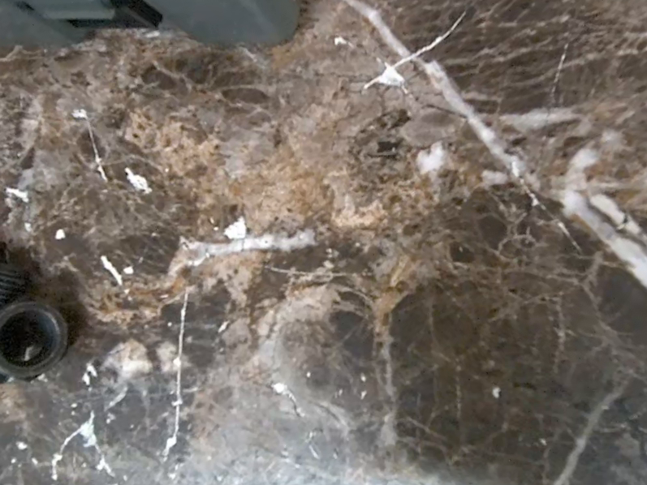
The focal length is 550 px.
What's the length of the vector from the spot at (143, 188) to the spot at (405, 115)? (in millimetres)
84 millimetres.
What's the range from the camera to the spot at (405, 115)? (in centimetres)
15.8 centimetres.
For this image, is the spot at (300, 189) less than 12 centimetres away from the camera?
No.
